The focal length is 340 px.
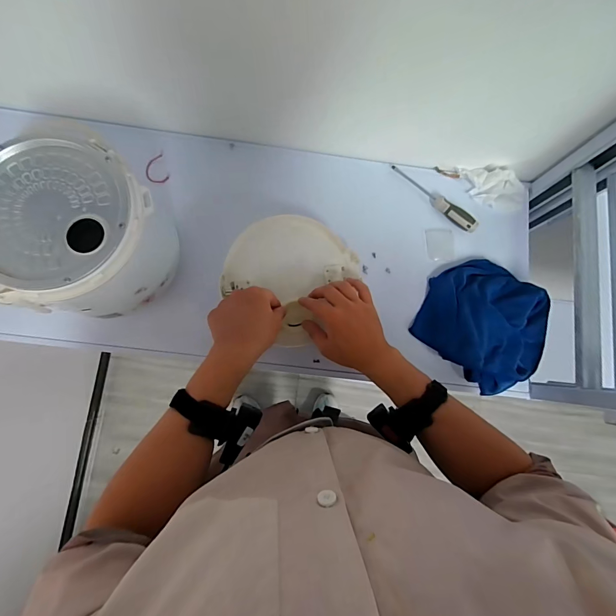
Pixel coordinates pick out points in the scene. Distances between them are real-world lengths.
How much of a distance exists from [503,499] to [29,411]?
1.405m

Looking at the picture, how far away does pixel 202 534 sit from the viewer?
0.829ft

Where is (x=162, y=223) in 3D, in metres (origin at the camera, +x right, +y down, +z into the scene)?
(-0.222, -0.128, 0.521)

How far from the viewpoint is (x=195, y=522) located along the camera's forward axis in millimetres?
266

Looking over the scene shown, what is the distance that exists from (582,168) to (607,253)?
0.149m

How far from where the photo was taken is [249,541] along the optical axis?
236 mm

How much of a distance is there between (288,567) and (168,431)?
21.3 cm

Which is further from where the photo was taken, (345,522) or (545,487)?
(545,487)

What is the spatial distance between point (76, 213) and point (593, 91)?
2.390 feet

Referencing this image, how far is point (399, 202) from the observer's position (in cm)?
63.9

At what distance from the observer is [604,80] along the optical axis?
485 millimetres

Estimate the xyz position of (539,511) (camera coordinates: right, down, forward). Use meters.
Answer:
(0.223, 0.196, 0.331)

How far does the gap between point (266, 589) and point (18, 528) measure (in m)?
1.398

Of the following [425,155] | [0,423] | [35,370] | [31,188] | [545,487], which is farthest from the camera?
[35,370]

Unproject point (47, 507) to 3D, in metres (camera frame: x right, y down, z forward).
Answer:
(-0.920, 0.704, 1.211)

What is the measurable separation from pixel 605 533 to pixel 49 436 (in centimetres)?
152.6

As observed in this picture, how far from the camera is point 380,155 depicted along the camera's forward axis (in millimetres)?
795

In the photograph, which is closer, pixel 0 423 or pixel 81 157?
pixel 81 157

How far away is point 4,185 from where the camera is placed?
398 millimetres

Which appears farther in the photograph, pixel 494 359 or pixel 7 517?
pixel 7 517

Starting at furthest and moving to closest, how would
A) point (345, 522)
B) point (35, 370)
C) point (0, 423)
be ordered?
point (35, 370)
point (0, 423)
point (345, 522)

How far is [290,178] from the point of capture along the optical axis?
0.665 meters

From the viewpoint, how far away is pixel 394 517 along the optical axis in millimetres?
250
